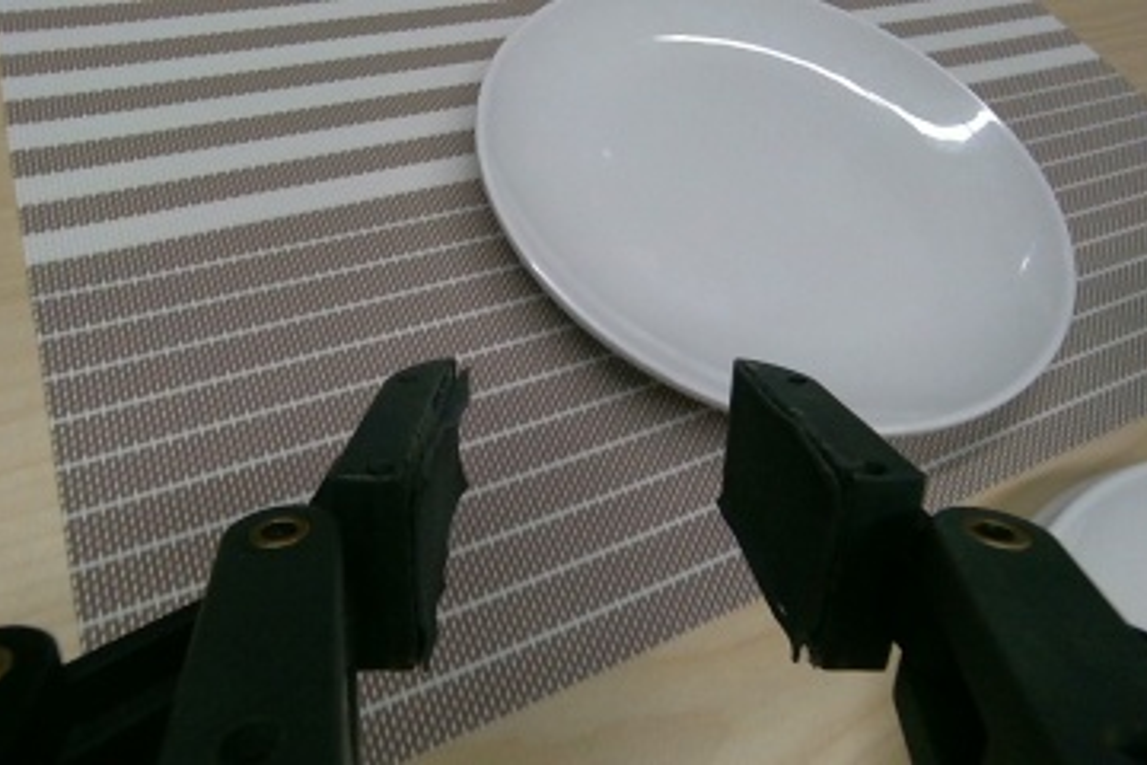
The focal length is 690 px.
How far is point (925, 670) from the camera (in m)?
0.070
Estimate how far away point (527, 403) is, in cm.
18.9
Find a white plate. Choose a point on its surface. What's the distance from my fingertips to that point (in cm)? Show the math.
Where the fingertips would meet: pixel (597, 428), depth ≈ 11.4 cm
White plate: pixel (772, 176), depth ≈ 24.7 cm
Ahead = object depth − fingertip depth = 24.7 − 11.4 = 13.3 cm
Right of the fingertips ≈ 7.4 cm
Down from the fingertips ≈ -8.1 cm
Total distance = √(ahead² + right² + down²) = √(13.3² + 7.4² + (-8.1)²) = 17.2 cm
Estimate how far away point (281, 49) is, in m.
0.243
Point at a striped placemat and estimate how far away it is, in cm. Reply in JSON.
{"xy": [215, 288], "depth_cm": 19.2}
